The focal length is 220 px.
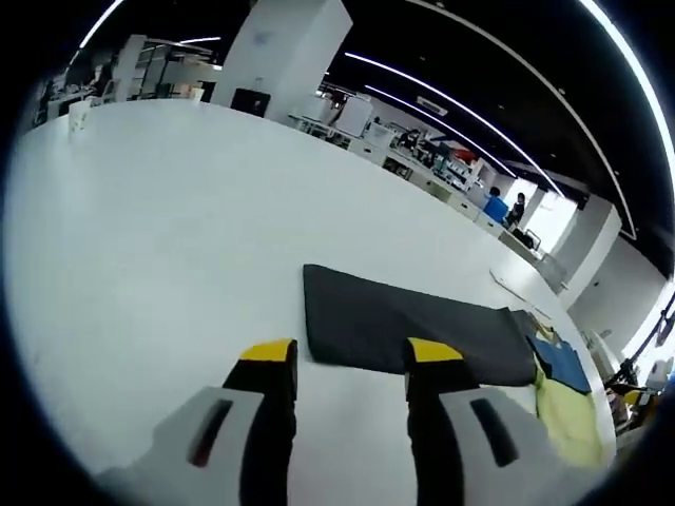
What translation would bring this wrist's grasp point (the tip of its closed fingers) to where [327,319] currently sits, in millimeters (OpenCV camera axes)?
(-12, 0, 25)

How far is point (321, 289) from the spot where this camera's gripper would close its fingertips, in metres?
0.054

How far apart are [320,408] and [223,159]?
36.4cm

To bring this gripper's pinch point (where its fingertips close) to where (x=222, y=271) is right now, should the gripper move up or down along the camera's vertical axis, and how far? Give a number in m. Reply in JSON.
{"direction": "up", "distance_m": 0.033}

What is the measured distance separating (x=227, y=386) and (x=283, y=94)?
2.481m

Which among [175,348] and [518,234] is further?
[518,234]

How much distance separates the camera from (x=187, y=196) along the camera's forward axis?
18.7 centimetres

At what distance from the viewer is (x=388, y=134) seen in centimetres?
193.8

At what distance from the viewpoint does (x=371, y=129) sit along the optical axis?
192.3 centimetres

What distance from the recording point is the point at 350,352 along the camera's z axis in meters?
0.135

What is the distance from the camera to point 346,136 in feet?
6.300

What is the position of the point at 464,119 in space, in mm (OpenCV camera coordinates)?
(3034, -3337, 4509)

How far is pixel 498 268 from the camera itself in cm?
48.5

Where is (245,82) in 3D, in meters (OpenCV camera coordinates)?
(-1.089, -1.748, 1.683)

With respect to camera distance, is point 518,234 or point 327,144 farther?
point 518,234

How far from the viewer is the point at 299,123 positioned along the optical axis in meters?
2.188

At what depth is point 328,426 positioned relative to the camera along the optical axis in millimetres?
88

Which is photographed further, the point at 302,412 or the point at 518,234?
the point at 518,234

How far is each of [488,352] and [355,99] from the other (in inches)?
87.68

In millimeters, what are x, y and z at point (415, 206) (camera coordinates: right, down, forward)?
(175, -109, 558)

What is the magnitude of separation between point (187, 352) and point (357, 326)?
4.58 inches

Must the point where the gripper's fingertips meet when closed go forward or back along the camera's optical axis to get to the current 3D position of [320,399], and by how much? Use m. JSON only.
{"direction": "back", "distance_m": 0.024}

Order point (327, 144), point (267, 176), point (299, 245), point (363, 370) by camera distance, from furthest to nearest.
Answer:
point (327, 144), point (267, 176), point (299, 245), point (363, 370)

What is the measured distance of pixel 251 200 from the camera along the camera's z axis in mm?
236

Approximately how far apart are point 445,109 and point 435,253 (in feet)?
19.971

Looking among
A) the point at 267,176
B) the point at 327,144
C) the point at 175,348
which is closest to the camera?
the point at 175,348

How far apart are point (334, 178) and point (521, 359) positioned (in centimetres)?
46.1
